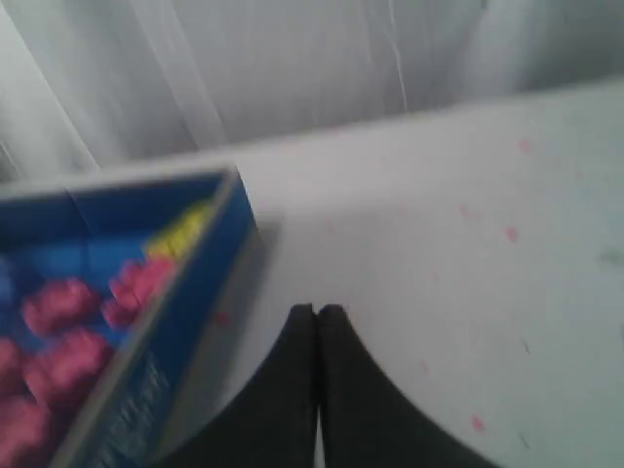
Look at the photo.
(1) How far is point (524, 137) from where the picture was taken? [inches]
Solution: Roughly 24.0 in.
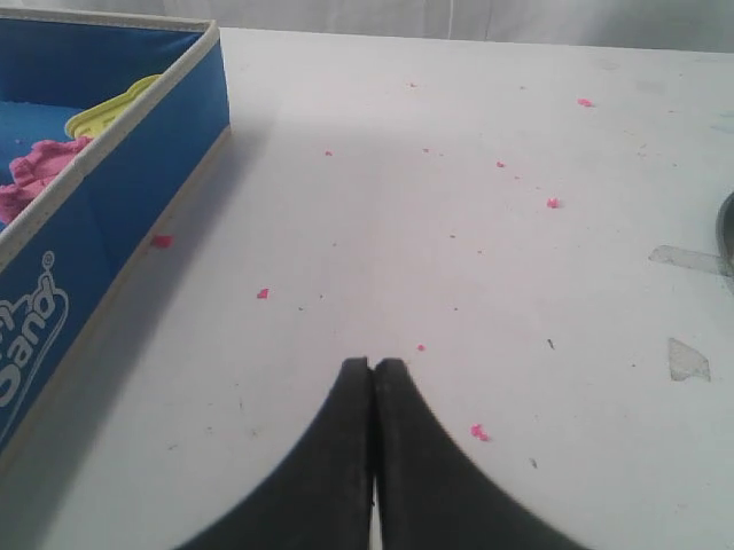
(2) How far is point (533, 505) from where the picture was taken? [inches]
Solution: Roughly 9.6 in.
